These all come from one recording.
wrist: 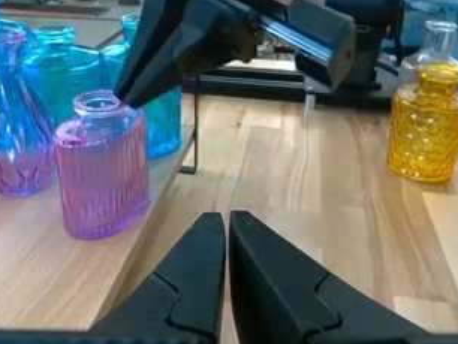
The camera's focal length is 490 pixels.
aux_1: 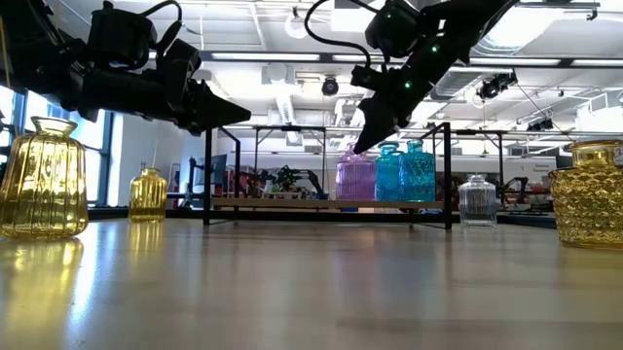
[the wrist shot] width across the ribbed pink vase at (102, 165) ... 5.6cm
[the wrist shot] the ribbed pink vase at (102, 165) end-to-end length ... 9.3cm
